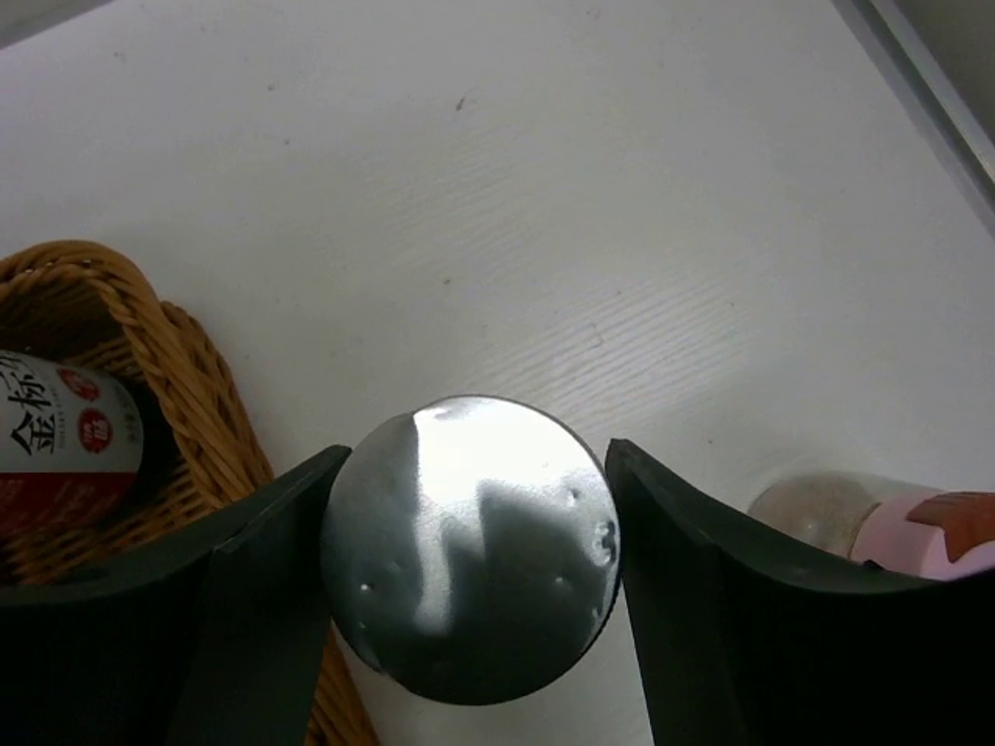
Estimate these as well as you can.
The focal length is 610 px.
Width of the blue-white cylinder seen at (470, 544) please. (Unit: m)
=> The real width of the blue-white cylinder seen at (470, 544) is roughly 0.056 m.
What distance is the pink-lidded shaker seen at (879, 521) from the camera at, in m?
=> The pink-lidded shaker seen at (879, 521) lies at roughly 0.174 m from the camera.
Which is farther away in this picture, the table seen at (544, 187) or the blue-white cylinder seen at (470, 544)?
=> Ranking the table seen at (544, 187) and the blue-white cylinder seen at (470, 544) by depth, the farther comes out as the table.
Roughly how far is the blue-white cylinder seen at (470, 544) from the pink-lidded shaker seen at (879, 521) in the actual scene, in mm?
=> Straight-line distance, the blue-white cylinder seen at (470, 544) to the pink-lidded shaker seen at (879, 521): 130 mm.
